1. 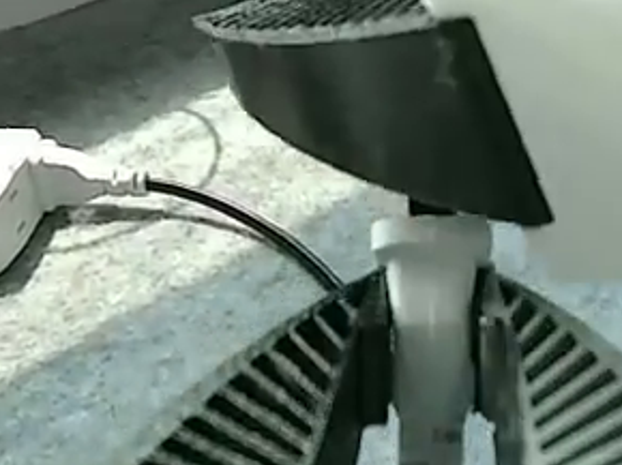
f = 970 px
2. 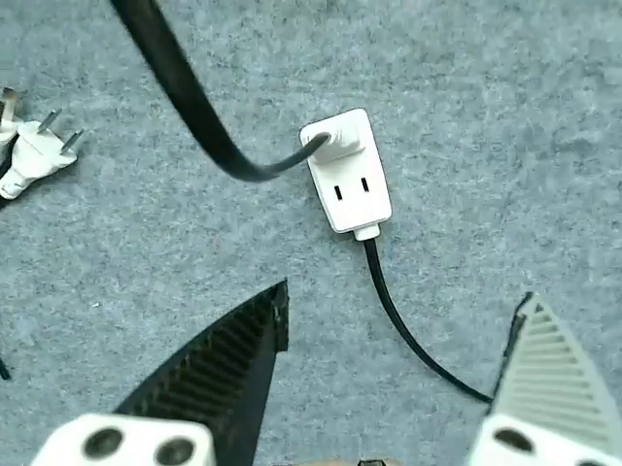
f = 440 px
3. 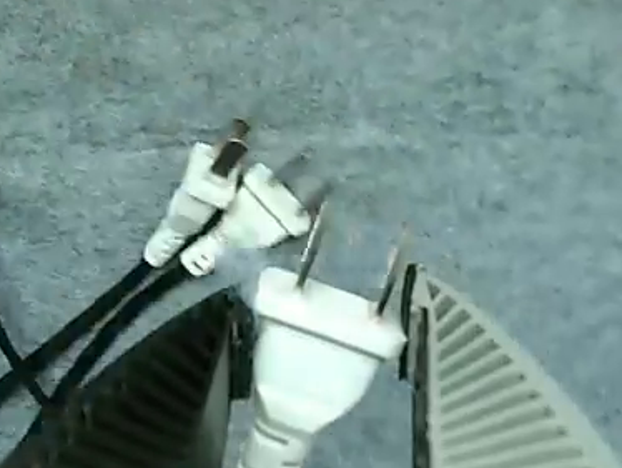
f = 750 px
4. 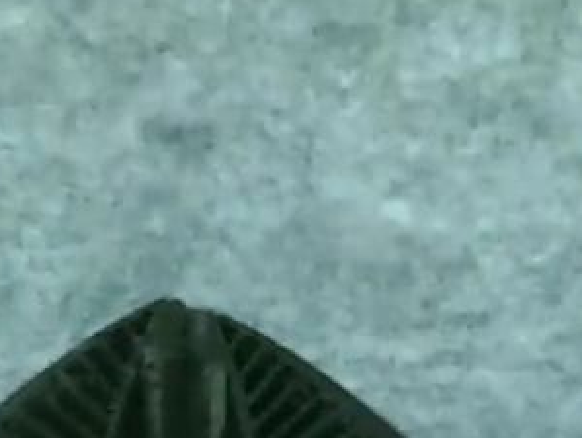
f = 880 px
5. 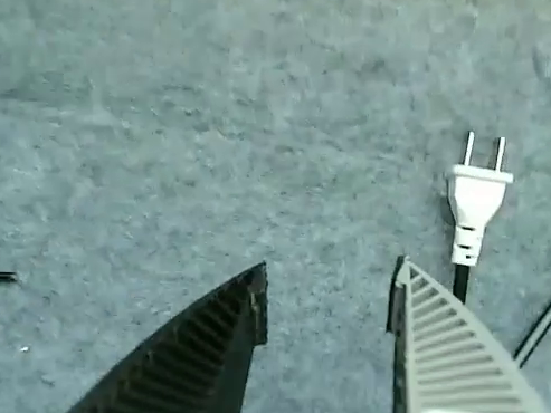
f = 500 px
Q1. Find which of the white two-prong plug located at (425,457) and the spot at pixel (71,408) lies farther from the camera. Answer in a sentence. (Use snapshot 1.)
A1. As for the white two-prong plug located at (425,457) and the spot at pixel (71,408), the farther away is the spot at pixel (71,408).

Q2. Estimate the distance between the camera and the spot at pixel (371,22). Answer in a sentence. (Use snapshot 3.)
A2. The spot at pixel (371,22) has a depth from the camera of 20.3 centimetres.

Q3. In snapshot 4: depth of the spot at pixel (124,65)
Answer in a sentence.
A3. The spot at pixel (124,65) appears at a camera distance of 11.4 centimetres.

